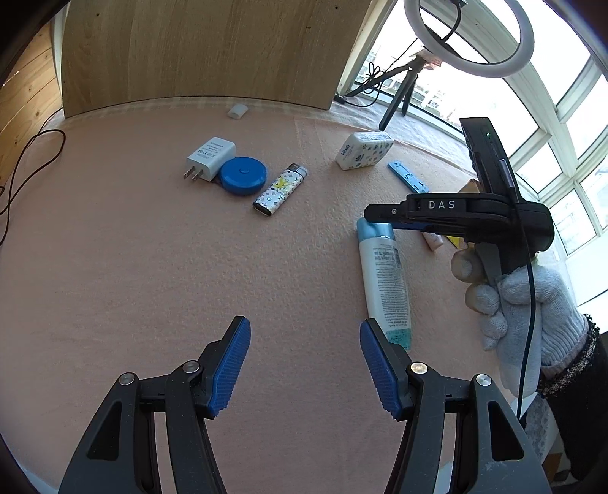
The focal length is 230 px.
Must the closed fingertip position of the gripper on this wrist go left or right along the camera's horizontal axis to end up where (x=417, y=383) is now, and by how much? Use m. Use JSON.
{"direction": "right", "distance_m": 0.039}

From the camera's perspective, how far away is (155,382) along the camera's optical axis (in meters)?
0.07

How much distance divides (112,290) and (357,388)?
23.2 cm

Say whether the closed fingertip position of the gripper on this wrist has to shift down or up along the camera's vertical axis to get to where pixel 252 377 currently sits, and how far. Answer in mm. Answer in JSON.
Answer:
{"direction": "down", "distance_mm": 57}

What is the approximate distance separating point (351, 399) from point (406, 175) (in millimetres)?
325

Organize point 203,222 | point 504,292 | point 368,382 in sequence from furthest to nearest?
1. point 203,222
2. point 368,382
3. point 504,292

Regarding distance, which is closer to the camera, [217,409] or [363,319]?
[217,409]

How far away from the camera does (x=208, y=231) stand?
20.3cm

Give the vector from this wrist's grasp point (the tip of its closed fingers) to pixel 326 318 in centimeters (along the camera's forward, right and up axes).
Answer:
(7.0, 1.9, -1.7)

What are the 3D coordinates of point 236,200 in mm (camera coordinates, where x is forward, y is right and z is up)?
(226, -70, 60)

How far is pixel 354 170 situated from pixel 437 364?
27.0cm

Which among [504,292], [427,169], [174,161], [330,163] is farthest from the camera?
[427,169]

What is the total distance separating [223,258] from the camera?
0.645 ft

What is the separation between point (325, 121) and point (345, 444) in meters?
0.43

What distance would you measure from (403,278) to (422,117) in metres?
0.56

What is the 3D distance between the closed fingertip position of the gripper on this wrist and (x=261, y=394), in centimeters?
8.2

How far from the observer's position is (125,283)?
0.516ft

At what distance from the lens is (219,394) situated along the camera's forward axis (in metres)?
0.07

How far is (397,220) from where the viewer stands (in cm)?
20.0

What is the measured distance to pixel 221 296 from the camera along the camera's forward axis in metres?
0.18

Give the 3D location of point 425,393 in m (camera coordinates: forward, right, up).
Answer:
(0.059, 0.039, -0.043)

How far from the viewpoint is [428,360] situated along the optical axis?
0.690ft

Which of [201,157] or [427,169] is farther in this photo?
[427,169]

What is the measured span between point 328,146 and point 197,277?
0.26 m

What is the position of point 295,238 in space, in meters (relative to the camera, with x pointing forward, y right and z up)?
(0.227, -0.009, 0.020)

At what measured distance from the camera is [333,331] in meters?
0.20
